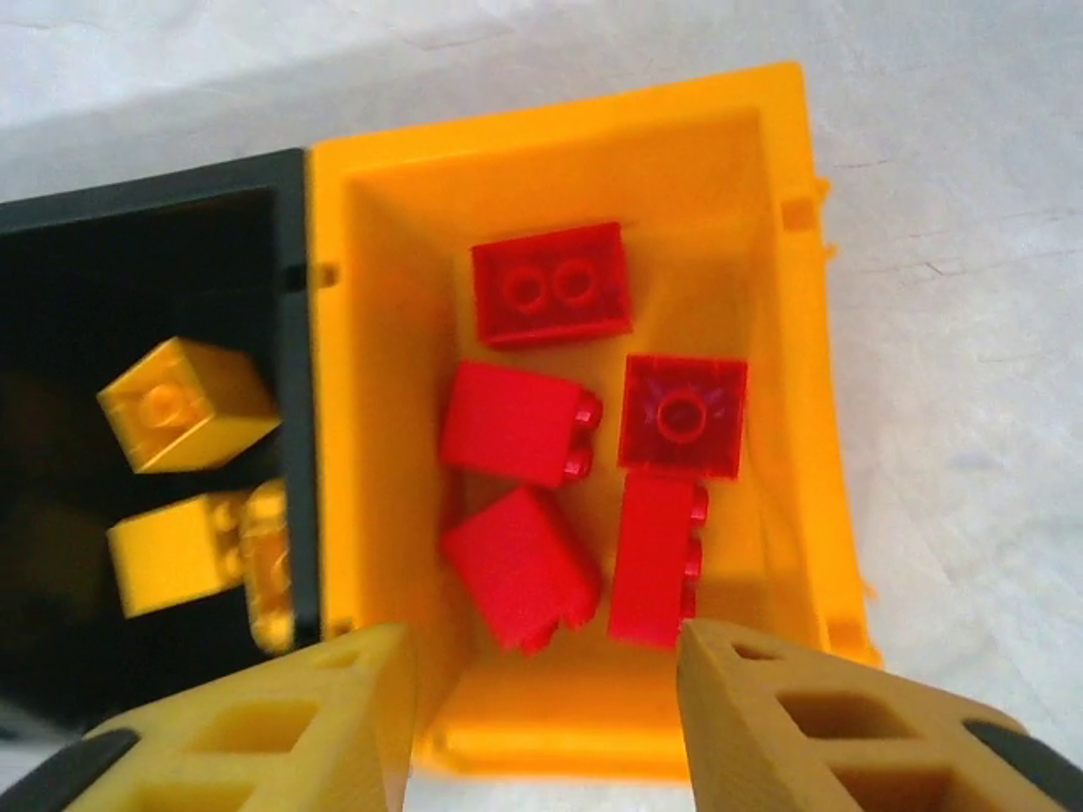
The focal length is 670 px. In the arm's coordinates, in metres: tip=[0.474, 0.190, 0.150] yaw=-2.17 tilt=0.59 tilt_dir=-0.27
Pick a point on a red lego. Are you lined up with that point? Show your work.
Red lego: pixel (547, 288)
Going straight down, the gripper lands at: (617, 564)
Error right in the picture ≈ -0.020 m
Error up in the picture ≈ 0.084 m
Picture right, in the arm's axes = (cos(yaw), sin(yaw)) = (cos(-2.17), sin(-2.17)) = (-0.564, -0.826)
Picture up, in the arm's axes = (-sin(yaw), cos(yaw)) = (0.826, -0.564)
Move = error right × picture right + error up × picture up = -0.020 × (-0.564, -0.826) + 0.084 × (0.826, -0.564) = (0.081, -0.031) m
New position = tip + move = (0.474, 0.190) + (0.081, -0.031) = (0.555, 0.159) m
Length of the move = √(0.081² + (-0.031)²) = 0.087 m
Lined up (within 0.02 m)? 0.087 ≥ 0.02, so no
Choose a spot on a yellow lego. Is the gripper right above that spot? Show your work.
Yellow lego: pixel (193, 405)
Going straight down, the gripper lands at: (617, 564)
Error right in the picture ≈ -0.137 m
Error up in the picture ≈ 0.050 m
Picture right, in the arm's axes = (cos(yaw), sin(yaw)) = (cos(-2.17), sin(-2.17)) = (-0.564, -0.826)
Picture up, in the arm's axes = (-sin(yaw), cos(yaw)) = (0.826, -0.564)
Move = error right × picture right + error up × picture up = -0.137 × (-0.564, -0.826) + 0.050 × (0.826, -0.564) = (0.119, 0.085) m
New position = tip + move = (0.474, 0.190) + (0.119, 0.085) = (0.593, 0.275) m
Length of the move = √(0.119² + 0.085²) = 0.146 m
Lined up (within 0.02 m)? 0.146 ≥ 0.02, so no
